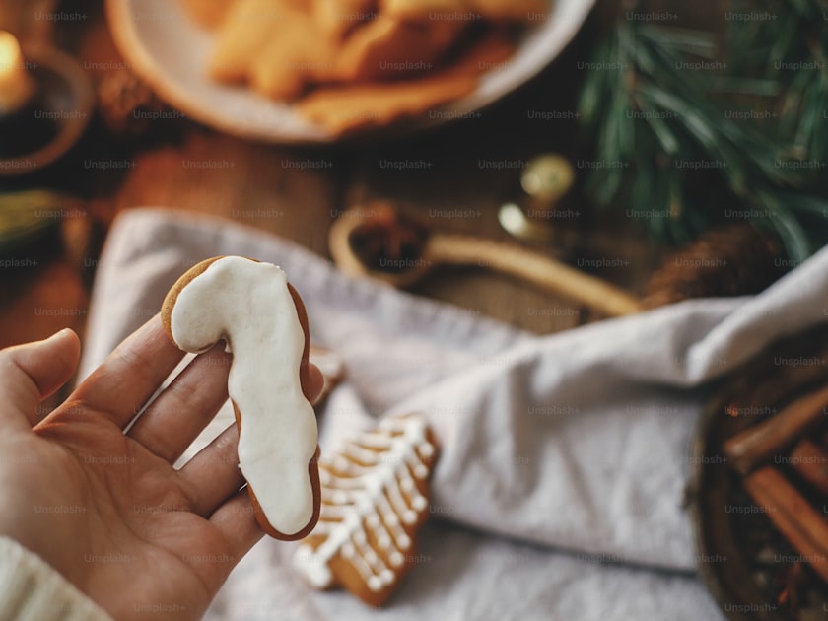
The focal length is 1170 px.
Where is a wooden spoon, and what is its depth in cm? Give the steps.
Pixel: (427, 248)
Opposite edges: (329, 234), (637, 299)
Span in pixels = √((637 - 329)² + (299 - 234)²) = 315 px
Physical span ≈ 15.3 cm
Depth = focal length × physical span / span in pixels = 1170 × 15.3 / 315 = 56.8 cm
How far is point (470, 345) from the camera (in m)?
0.56
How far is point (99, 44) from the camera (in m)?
0.65
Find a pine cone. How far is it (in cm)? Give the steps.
Pixel: (718, 266)
Opposite edges: (647, 288), (782, 246)
Span in pixels = √((782 - 647)² + (288 - 246)²) = 141 px
Physical span ≈ 6.4 cm
Depth = focal length × physical span / span in pixels = 1170 × 6.4 / 141 = 53.1 cm
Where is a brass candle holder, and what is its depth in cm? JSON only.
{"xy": [22, 125], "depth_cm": 58.9}
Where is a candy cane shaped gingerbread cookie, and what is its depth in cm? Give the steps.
Pixel: (257, 379)
Opposite edges: (220, 258), (305, 534)
Span in pixels = √((305 - 220)² + (534 - 258)²) = 289 px
Physical span ≈ 10.2 cm
Depth = focal length × physical span / span in pixels = 1170 × 10.2 / 289 = 41.3 cm
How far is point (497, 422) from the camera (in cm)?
50.0
